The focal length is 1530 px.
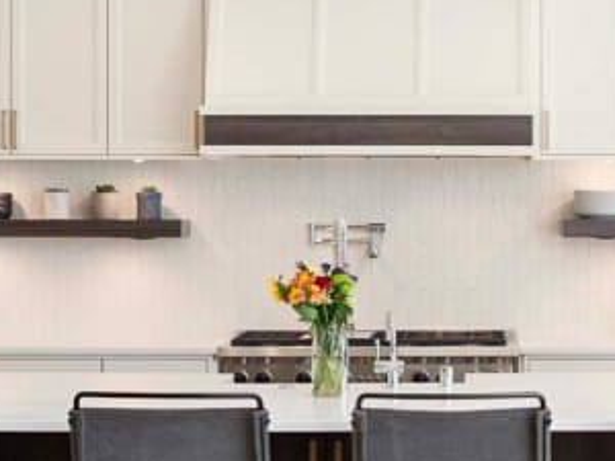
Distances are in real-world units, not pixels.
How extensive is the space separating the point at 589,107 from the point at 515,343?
3.49ft

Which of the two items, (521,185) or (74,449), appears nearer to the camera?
(74,449)

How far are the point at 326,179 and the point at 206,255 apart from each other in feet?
2.14

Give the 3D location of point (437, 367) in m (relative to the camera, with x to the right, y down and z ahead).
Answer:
(0.54, 0.57, 6.29)

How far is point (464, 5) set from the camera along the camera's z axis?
6507 millimetres

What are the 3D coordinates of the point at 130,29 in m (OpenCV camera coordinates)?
(-0.76, -0.87, 6.70)

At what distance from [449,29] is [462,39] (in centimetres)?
7

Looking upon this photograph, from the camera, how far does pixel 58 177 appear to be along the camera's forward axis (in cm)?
713

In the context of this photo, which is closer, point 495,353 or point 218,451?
point 218,451

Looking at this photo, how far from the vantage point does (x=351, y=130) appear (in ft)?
21.1

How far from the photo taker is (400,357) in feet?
20.6

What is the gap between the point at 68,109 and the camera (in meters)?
6.72

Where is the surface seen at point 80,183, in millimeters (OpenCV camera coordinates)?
(-1035, -216, 7136)

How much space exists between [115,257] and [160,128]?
0.76 meters

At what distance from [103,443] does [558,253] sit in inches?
133

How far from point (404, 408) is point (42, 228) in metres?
3.04

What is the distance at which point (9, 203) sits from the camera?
6928 mm

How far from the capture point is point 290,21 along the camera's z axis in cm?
656

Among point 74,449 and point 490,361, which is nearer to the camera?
point 74,449

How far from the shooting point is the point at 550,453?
4.07m

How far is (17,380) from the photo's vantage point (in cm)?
508
